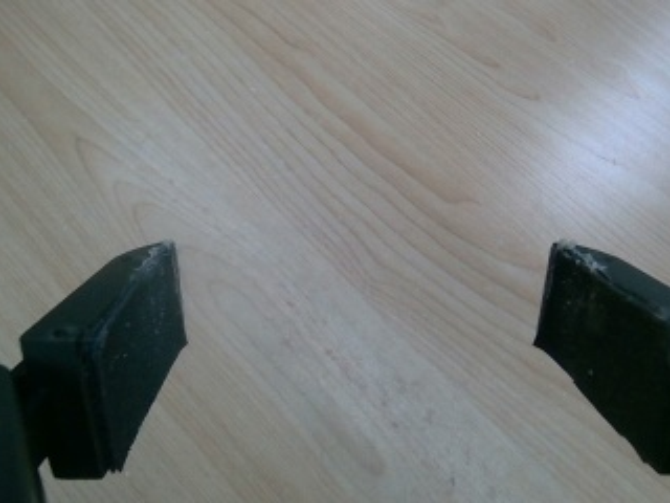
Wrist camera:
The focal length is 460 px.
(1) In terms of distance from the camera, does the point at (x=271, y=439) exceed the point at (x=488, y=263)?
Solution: no
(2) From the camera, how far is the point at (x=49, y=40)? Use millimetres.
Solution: 218 mm
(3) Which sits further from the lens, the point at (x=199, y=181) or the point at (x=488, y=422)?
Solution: the point at (x=199, y=181)
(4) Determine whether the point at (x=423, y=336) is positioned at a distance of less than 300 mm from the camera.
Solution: yes
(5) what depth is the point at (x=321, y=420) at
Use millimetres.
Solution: 162 mm
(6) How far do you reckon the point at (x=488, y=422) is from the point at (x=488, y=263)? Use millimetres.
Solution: 65 mm
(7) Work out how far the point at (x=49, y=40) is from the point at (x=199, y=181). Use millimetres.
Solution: 109 mm
